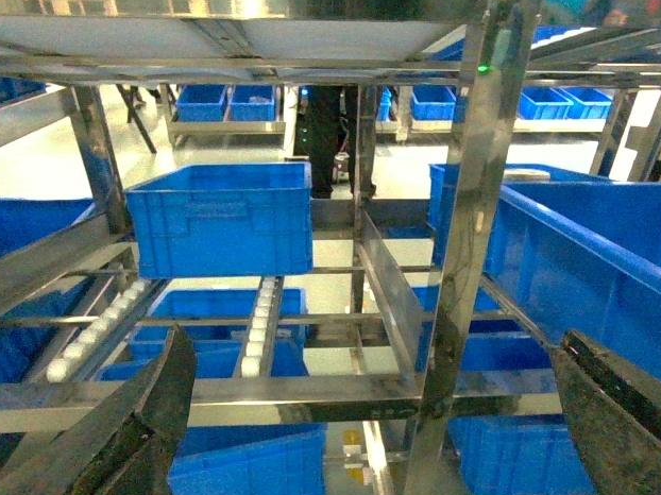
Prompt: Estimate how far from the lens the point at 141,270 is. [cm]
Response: 77.4 centimeters

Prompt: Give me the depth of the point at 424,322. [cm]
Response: 46.4 centimeters

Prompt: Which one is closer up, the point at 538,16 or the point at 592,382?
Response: the point at 592,382

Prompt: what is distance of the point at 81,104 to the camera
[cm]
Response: 98.6 centimeters

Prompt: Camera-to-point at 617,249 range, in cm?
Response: 43.0 centimeters

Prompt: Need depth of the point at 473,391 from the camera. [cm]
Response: 48.9 centimeters

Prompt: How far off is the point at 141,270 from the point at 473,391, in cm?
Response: 59.0 centimeters

